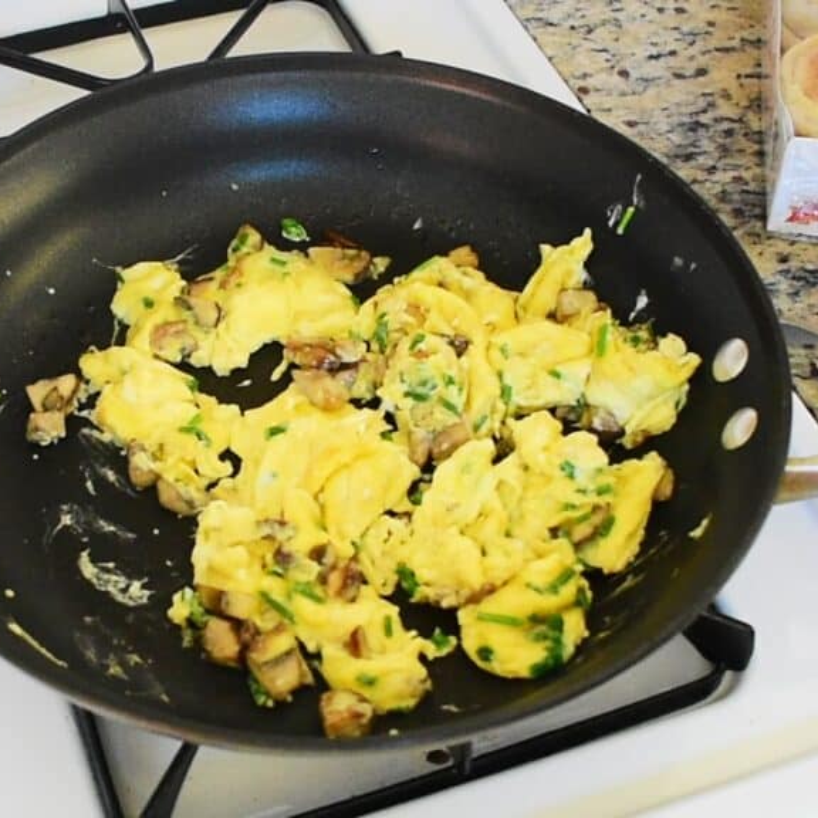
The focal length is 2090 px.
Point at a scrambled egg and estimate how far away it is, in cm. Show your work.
Location: (391, 465)
Edge pixels: (36, 406), (669, 482)
Size in pixels = sqrt((669 - 36)^2 + (482 - 406)^2) = 638 px
Physical size ≈ 21.1 cm
Distance = focal length * physical size / size in pixels = 2090 * 21.1 / 638 = 69.1 cm
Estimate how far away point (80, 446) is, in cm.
70.3
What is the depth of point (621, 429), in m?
0.698
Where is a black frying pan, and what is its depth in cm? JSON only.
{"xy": [193, 193], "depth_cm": 76.6}
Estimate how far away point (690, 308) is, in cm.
70.0
